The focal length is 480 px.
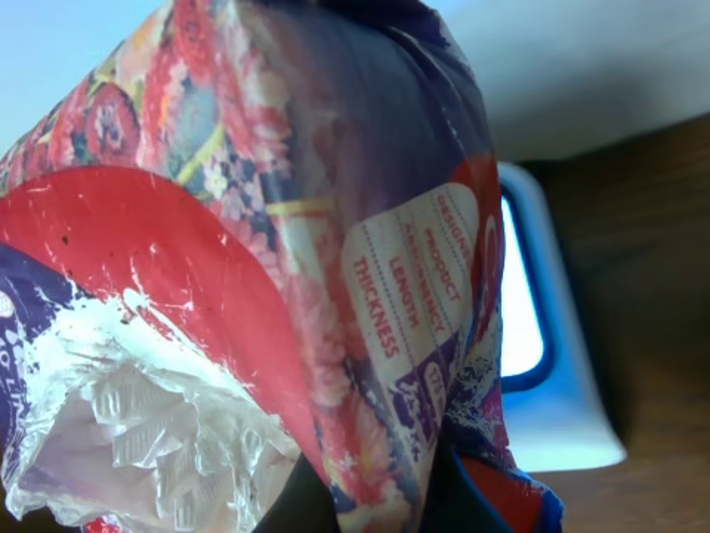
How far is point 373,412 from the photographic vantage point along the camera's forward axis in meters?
0.062

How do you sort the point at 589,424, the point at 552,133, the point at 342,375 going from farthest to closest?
the point at 552,133, the point at 589,424, the point at 342,375

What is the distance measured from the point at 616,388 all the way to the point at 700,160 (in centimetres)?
12.2

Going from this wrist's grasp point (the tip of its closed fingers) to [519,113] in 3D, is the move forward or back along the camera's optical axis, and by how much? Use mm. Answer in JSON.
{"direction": "forward", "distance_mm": 135}

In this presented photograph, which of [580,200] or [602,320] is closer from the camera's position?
[602,320]

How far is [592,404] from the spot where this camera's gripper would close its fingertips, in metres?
0.110

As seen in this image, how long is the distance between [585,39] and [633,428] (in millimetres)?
166

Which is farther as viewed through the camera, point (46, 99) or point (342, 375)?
point (46, 99)

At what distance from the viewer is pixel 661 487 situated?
190 millimetres

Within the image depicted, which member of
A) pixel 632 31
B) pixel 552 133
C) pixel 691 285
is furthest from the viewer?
pixel 552 133

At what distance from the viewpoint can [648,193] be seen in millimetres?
241

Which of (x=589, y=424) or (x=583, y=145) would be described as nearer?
(x=589, y=424)

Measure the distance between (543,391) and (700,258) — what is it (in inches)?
4.50

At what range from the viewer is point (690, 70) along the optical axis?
20.3 centimetres

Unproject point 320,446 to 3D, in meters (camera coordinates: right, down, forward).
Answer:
(-0.004, 0.023, 0.062)

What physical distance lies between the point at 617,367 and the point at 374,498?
0.643 ft

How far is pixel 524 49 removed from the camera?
0.199m

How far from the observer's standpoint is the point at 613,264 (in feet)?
0.778

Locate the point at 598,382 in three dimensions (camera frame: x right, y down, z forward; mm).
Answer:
(113, 54, 219)

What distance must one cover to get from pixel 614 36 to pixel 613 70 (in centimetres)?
1.8

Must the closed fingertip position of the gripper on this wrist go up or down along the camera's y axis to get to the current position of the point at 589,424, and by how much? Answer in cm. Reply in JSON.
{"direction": "down", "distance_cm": 2.1}

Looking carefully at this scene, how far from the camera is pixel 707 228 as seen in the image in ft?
0.716

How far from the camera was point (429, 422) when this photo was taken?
0.066 m

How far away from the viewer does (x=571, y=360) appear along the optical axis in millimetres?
168

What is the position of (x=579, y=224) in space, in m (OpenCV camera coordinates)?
(0.121, -0.023, 0.256)

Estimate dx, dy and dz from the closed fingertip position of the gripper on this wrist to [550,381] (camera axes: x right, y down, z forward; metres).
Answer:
(0.067, 0.006, 0.072)
